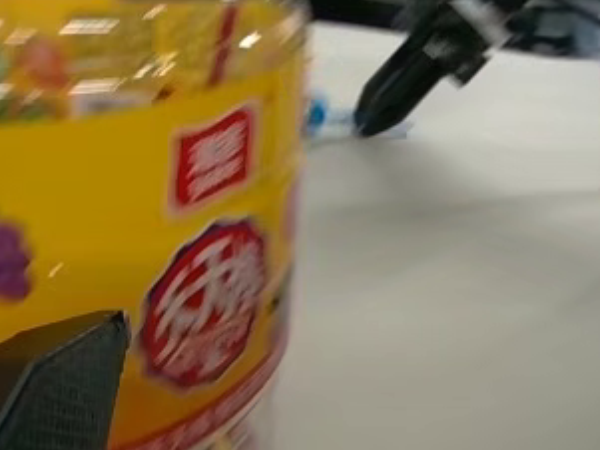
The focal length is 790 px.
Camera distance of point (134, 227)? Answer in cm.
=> Roughly 10.8cm.
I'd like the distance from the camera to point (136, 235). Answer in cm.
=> I'd estimate 10.9cm.
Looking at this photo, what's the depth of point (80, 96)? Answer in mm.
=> Roughly 97mm.
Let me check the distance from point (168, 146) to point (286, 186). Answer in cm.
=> My estimate is 3.6cm.
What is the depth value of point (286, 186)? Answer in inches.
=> I'd say 5.5in.
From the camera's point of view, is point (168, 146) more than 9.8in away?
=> no
